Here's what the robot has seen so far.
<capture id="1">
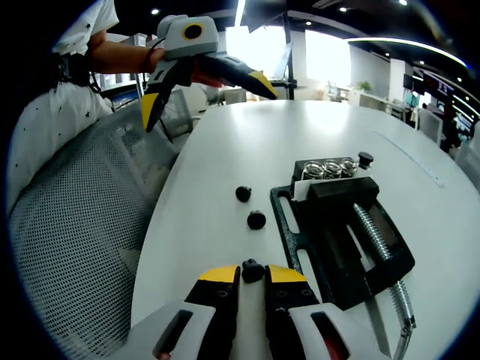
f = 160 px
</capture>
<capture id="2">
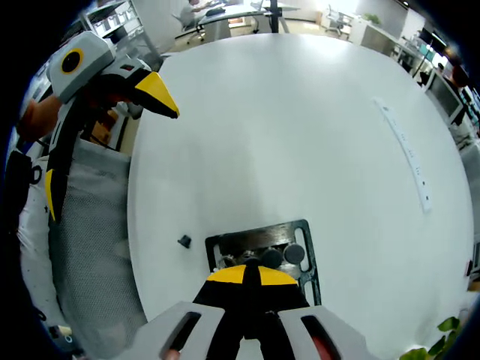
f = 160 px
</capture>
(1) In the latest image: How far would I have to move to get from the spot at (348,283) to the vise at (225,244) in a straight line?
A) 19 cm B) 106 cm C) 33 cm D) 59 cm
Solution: A)
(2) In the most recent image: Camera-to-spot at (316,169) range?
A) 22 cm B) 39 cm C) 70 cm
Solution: A)
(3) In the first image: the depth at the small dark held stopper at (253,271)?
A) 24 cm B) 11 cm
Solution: B)
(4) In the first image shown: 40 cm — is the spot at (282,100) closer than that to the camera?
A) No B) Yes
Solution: A)
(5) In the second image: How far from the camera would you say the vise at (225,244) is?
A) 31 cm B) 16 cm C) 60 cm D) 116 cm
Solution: B)
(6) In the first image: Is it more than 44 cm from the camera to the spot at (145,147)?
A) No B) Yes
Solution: A)
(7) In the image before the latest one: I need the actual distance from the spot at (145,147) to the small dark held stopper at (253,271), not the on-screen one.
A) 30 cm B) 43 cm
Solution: A)
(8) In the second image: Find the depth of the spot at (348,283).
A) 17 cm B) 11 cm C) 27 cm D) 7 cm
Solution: A)
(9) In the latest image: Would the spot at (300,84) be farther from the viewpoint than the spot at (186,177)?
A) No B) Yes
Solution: B)
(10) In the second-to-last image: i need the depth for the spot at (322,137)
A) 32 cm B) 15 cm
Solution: A)
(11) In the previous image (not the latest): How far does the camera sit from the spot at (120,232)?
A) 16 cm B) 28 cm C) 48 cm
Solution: A)
